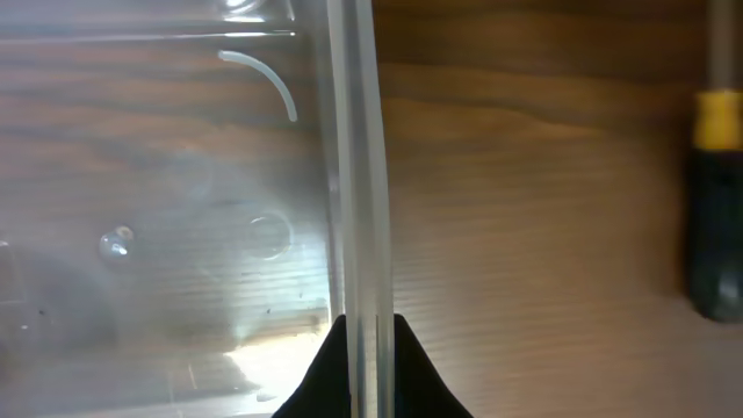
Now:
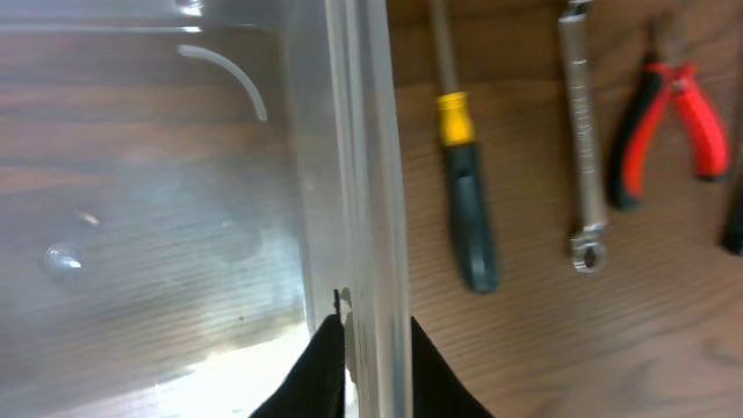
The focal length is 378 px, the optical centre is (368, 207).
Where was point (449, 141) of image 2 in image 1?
[706, 146]
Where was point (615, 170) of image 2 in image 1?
out of view
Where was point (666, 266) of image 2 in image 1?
out of view
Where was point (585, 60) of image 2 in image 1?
out of view
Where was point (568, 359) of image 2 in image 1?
out of view
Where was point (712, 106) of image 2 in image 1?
out of view
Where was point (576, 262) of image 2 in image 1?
out of view
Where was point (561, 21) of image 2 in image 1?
out of view
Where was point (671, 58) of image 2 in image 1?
out of view
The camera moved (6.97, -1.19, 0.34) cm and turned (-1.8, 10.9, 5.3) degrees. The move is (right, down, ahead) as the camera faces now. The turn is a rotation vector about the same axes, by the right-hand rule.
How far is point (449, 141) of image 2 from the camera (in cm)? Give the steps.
Same point in image 1: (706, 146)
Lens distortion: small
Corrected for the turn = (706, 146) rotated by (1.8, -10.9, -5.3) degrees = (590, 118)
Parallax in x = 590 - 449 = 141 px
Pixels from centre = 590 - 368 = 222 px
Depth = (focal length · move right - pixels from centre · move ahead) / parallax = (378 · 6.97 - 222 · 0.34) / 141 = (2634.66 - 75.48) / 141 = 2559.18 / 141 = 18.2 cm
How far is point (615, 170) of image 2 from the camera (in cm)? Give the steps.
Same point in image 1: out of view, so can't triangulate
Depth ≈ 21.1 cm
